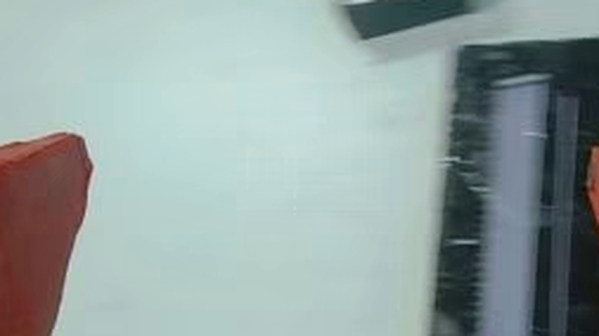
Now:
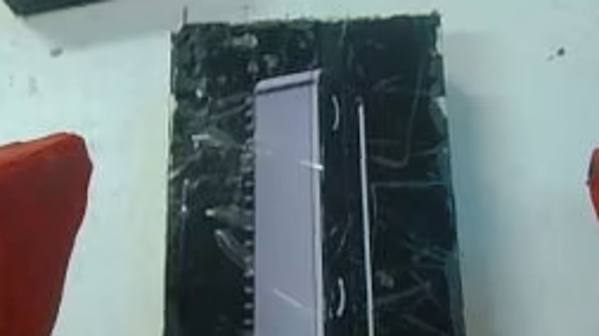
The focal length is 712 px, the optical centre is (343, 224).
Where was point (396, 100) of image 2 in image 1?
[593, 96]
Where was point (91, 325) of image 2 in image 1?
[389, 233]
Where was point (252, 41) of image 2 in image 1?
[501, 56]
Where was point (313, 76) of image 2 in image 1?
[539, 80]
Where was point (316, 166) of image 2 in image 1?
[534, 138]
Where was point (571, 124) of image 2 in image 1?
out of view
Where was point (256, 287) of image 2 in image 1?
[489, 210]
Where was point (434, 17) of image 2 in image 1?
out of view
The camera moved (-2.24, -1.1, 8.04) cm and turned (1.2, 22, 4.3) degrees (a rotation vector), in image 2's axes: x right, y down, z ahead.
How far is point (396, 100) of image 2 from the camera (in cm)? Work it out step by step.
Same point in image 1: (593, 96)
Lens distortion: small
Corrected for the turn = (593, 96) rotated by (-1.2, -22, -4.3) degrees = (301, 111)
Parallax in x = 301 - 396 = -95 px
Pixels from centre = 301 - 343 = -42 px
Depth = (focal length × move right - pixels from centre × move ahead) / parallax = (712 × (-2.24) - (-42) × 8.04) / (-95) = (-1594.88 - (-337.68)) / (-95) = -1257.2 / (-95) = 13.2 cm
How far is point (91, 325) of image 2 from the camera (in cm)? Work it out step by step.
Same point in image 1: (389, 233)
Lens distortion: small
Corrected for the turn = (389, 233) rotated by (-1.2, -22, -4.3) degrees = (109, 256)
Parallax in y = 256 - 325 = -69 px
Pixels from centre = 256 - 224 = 32 px
Depth = (focal length × move down - pixels from centre × move ahead) / parallax = (712 × (-1.1) - 32 × 8.04) / (-69) = (-783.2 - 257.28) / (-69) = -1040.48 / (-69) = 15.1 cm
